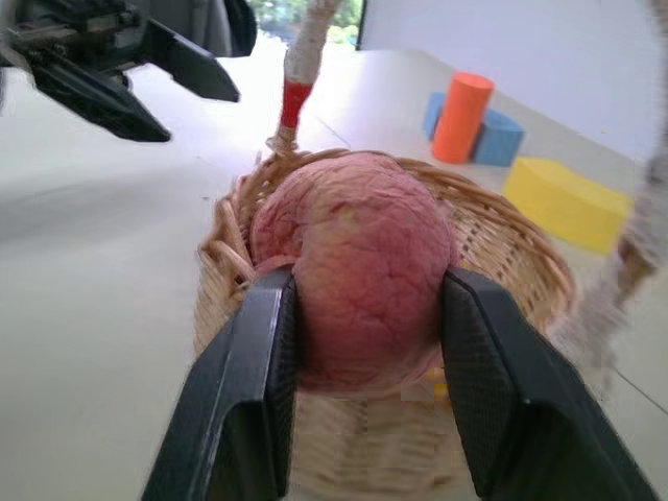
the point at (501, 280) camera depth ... 26.3 centimeters.
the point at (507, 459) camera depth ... 6.3 centimeters.
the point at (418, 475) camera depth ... 17.2 centimeters.
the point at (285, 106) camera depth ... 22.1 centimeters.
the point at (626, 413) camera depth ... 25.8 centimeters.
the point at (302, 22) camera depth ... 19.3 centimeters.
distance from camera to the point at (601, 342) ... 13.8 centimeters.
